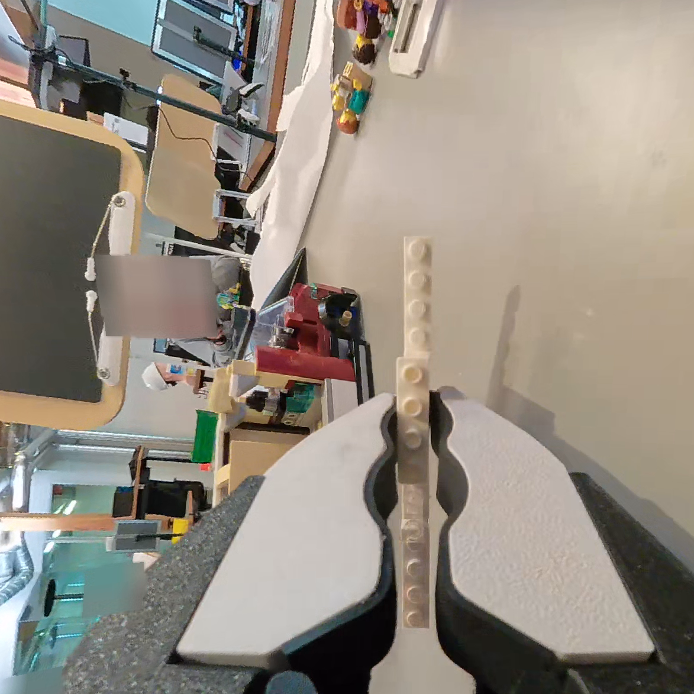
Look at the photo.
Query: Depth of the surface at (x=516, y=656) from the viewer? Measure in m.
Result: 0.056 m from the camera.
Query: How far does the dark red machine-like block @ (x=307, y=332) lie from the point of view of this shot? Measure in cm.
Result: Roughly 26.8 cm.
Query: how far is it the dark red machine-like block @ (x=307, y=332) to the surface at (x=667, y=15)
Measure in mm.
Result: 192 mm or so.
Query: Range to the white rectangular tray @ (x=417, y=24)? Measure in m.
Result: Roughly 0.257 m.
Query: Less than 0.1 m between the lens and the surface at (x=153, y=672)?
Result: Yes.
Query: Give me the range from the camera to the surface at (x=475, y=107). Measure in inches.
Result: About 7.8 in.
